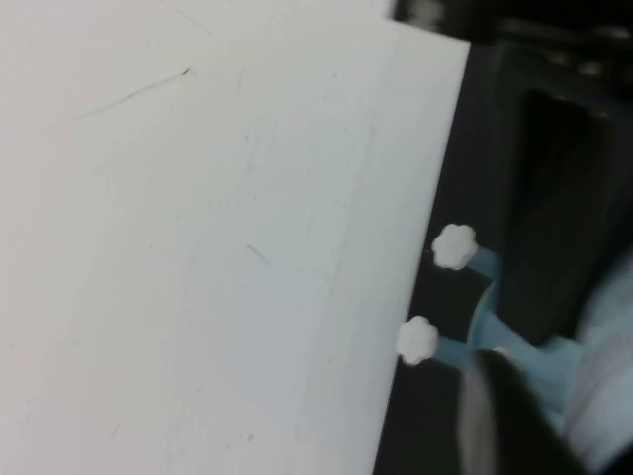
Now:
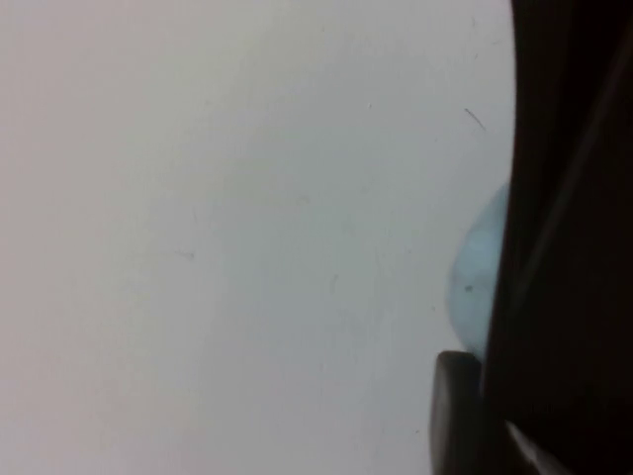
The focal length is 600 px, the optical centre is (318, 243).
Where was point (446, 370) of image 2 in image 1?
on the gripper
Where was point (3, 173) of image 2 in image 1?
out of view
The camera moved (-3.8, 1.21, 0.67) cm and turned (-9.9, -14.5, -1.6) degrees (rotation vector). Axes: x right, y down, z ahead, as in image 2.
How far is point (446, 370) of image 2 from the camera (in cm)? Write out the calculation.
Match in image 1: it moves with the camera, so can't triangulate
Depth by eye ≈ 10.9 cm
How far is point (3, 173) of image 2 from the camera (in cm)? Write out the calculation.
Match in image 1: out of view, so can't triangulate
Depth by eye ≈ 33.3 cm
